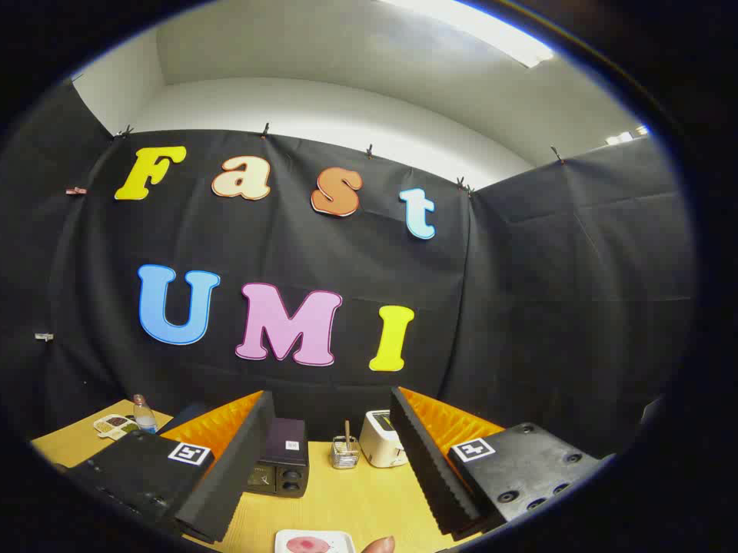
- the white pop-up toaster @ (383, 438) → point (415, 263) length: 76.1 centimetres
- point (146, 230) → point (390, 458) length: 126.4 centimetres
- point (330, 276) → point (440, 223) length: 59.0 centimetres
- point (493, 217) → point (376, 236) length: 62.9 centimetres
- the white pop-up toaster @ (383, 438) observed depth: 58.3 centimetres
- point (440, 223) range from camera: 109.5 centimetres
